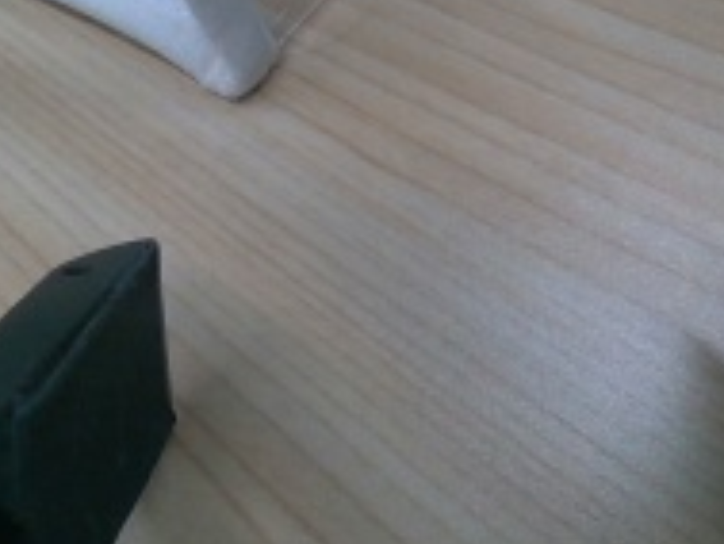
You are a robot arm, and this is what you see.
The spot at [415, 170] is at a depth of 11.9 centimetres.
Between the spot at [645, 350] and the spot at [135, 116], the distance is 8.0 centimetres.
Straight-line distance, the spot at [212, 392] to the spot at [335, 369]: 1.5 centimetres.
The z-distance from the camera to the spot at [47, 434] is 6.3 centimetres.
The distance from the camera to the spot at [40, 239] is 11.6 centimetres.
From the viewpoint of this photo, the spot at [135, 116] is 12.4 centimetres away.
